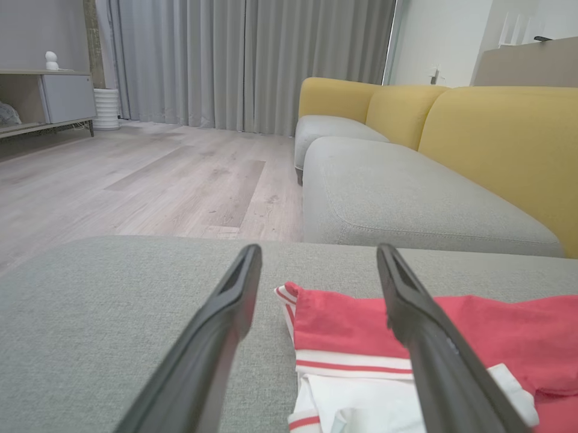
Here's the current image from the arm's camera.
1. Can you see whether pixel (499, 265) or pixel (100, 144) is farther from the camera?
Pixel (100, 144), I'd say.
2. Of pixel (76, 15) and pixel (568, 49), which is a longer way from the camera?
Pixel (76, 15) sits farther back.
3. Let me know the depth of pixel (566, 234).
63.0 cm or so.
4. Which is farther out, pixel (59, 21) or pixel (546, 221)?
Pixel (59, 21) sits farther back.
